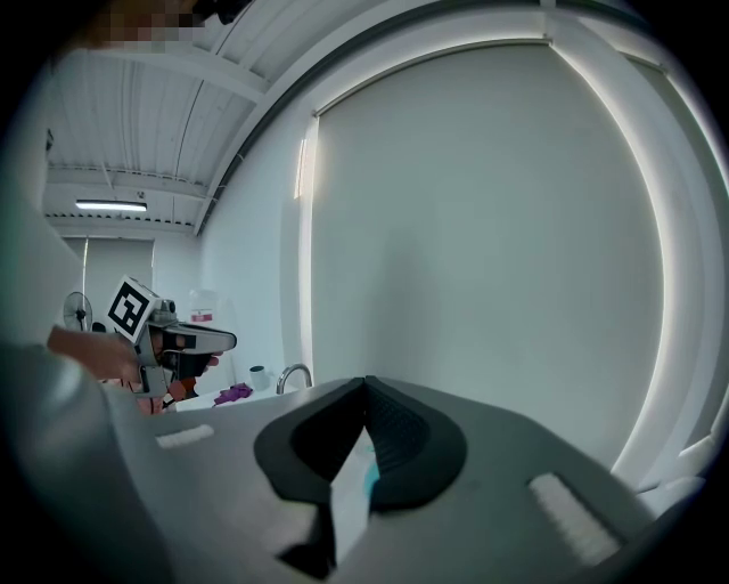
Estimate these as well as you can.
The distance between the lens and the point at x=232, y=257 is one hundred twenty-one centimetres.
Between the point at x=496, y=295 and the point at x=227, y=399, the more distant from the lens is the point at x=227, y=399.
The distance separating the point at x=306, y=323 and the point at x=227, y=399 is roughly fifty-five centimetres.
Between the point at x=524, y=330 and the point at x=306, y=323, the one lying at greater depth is the point at x=306, y=323.
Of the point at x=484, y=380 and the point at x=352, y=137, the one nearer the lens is the point at x=484, y=380.
